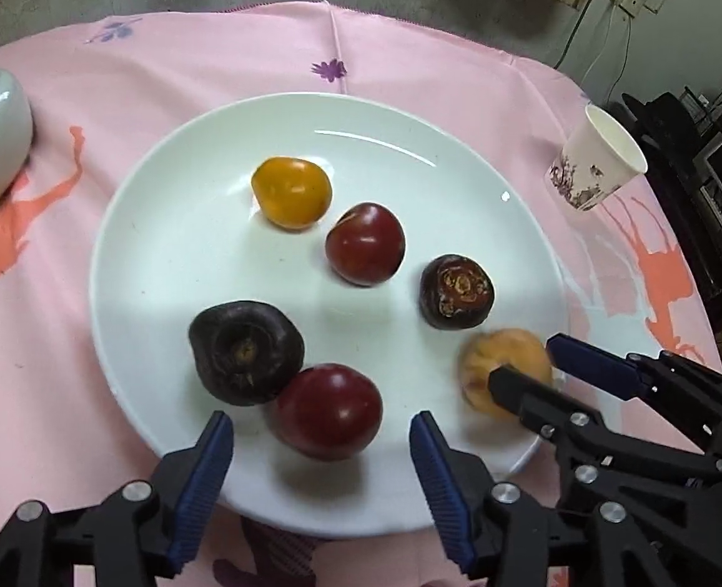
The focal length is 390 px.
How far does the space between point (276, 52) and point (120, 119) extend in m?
0.151

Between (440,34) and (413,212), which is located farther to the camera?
(440,34)

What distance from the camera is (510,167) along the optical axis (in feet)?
0.992

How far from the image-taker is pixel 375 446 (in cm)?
16.8

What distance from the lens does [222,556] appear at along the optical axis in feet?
0.420

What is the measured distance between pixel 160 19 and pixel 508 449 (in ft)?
1.549

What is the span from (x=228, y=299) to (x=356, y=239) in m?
0.069

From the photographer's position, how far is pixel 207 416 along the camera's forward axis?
148 millimetres

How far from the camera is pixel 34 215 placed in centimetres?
16.8

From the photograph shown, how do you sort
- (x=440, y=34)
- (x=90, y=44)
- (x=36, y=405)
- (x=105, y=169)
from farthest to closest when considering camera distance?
1. (x=440, y=34)
2. (x=90, y=44)
3. (x=105, y=169)
4. (x=36, y=405)

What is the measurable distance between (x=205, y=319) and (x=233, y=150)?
0.116m

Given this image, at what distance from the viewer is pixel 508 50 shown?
844mm

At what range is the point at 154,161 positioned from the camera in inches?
6.98

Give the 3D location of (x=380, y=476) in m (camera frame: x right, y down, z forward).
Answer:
(0.010, 0.081, 0.158)

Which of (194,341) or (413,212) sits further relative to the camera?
(413,212)

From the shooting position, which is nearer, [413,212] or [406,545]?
[406,545]

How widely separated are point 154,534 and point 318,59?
34.8cm

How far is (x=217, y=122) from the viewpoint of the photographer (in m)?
0.203

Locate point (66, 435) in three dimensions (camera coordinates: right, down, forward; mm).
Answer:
(-133, 63, 128)

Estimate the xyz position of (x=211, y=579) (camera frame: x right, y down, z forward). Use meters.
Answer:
(-0.059, 0.117, 0.116)

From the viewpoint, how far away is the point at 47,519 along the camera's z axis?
0.050m

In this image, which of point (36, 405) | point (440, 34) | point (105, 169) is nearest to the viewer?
point (36, 405)

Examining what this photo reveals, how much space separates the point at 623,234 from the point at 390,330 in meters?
0.288
